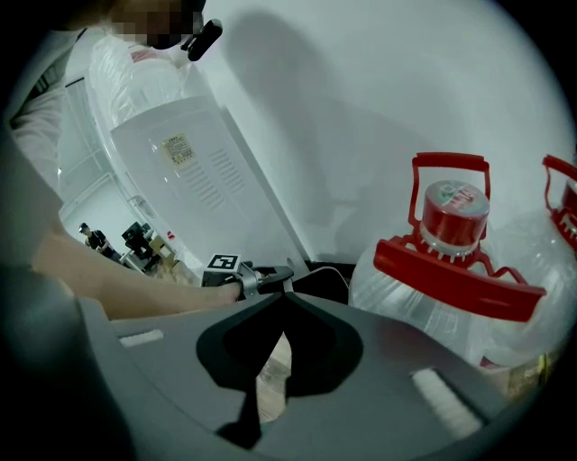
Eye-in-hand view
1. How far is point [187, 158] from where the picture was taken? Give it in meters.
0.236 m.
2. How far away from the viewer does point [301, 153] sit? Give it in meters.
0.304 m.
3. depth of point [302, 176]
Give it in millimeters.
346 mm.
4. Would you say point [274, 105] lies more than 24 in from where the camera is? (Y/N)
N.
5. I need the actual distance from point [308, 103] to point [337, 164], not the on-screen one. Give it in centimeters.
14.5 cm.
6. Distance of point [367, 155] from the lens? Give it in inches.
9.4 in.
